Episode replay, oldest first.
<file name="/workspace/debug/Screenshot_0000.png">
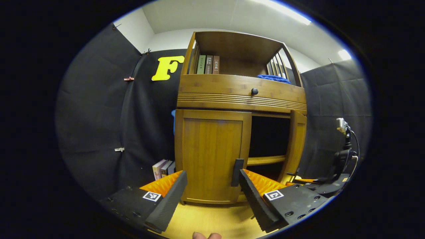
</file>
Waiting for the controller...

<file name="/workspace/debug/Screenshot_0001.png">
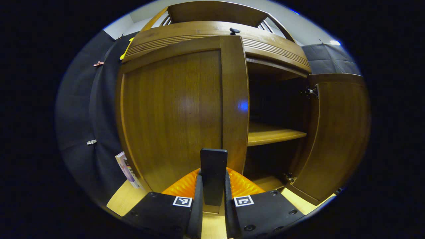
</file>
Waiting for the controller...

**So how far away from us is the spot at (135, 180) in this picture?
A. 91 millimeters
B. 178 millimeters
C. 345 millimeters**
C

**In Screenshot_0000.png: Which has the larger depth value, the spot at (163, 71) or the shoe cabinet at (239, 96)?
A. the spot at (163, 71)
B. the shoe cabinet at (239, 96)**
A

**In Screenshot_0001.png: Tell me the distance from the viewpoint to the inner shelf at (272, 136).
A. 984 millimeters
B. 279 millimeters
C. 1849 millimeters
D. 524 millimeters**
B

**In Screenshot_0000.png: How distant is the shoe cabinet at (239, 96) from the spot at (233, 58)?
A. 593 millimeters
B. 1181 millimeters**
A

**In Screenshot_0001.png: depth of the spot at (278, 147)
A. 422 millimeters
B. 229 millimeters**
A

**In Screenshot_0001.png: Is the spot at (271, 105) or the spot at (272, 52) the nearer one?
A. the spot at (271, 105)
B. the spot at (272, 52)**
B

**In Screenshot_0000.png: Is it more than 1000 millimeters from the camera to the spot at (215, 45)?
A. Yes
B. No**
B

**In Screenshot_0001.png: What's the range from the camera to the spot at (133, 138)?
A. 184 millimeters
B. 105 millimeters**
A

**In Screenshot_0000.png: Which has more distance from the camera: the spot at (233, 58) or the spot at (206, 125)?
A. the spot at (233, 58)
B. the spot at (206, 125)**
A

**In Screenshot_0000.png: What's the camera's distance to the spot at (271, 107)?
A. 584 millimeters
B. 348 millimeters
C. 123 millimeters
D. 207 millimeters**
B

